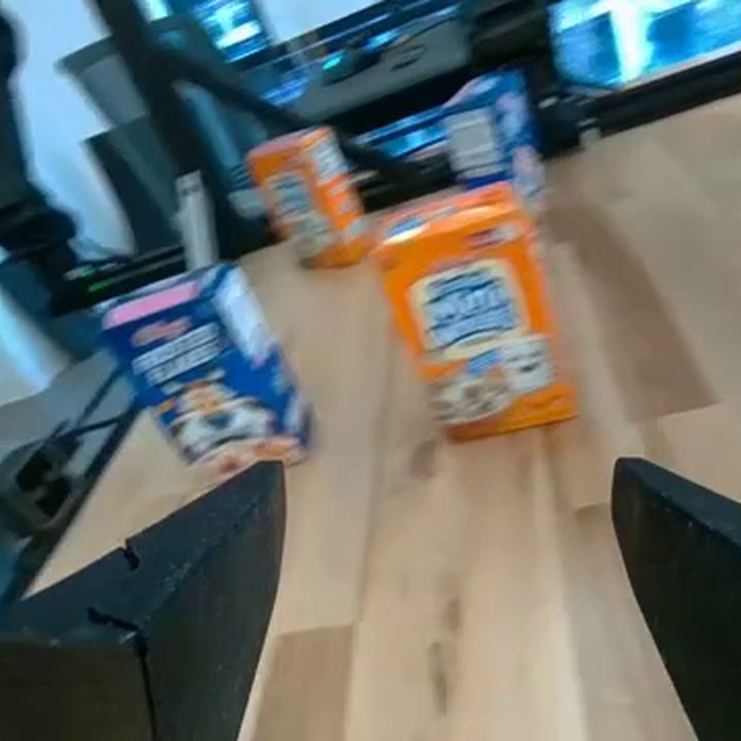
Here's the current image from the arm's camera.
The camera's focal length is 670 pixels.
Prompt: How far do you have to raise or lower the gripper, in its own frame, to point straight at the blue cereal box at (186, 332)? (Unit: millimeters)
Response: You'd move 52 mm down.

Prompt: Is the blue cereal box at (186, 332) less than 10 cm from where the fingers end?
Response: No

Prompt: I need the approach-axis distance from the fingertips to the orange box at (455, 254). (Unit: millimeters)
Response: Around 212 mm forward.

